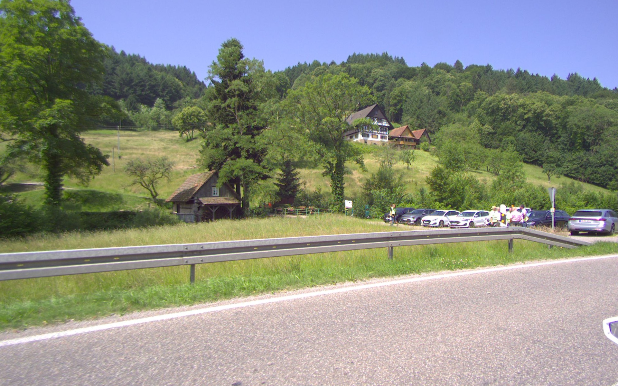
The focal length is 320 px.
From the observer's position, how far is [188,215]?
119ft

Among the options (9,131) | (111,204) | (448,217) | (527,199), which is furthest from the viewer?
(111,204)

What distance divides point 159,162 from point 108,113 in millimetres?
16778

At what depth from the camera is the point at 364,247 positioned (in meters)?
6.34

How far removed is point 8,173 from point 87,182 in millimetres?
9893

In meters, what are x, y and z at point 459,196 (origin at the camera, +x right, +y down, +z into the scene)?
(18.66, 0.08, 39.81)

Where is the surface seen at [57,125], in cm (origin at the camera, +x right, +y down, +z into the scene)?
(-2273, -599, 2837)

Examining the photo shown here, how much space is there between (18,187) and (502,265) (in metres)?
62.8

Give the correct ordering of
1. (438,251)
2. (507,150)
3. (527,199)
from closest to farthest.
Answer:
(438,251)
(527,199)
(507,150)

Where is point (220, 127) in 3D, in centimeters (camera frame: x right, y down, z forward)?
(-1118, -802, 3888)

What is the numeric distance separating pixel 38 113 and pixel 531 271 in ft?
120

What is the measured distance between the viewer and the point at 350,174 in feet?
241

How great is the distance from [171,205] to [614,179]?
7541 centimetres

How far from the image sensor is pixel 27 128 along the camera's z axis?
88.7 ft

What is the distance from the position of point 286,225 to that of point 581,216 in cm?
1715

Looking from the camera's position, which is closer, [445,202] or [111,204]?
[445,202]

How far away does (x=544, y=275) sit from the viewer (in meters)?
6.27

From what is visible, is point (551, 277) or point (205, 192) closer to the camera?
point (551, 277)

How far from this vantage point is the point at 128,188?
54.1 metres

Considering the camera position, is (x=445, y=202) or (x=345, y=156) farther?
(x=345, y=156)

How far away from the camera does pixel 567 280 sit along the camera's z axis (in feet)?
19.6

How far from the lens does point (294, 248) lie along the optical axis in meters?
5.61

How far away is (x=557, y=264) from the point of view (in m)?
7.32
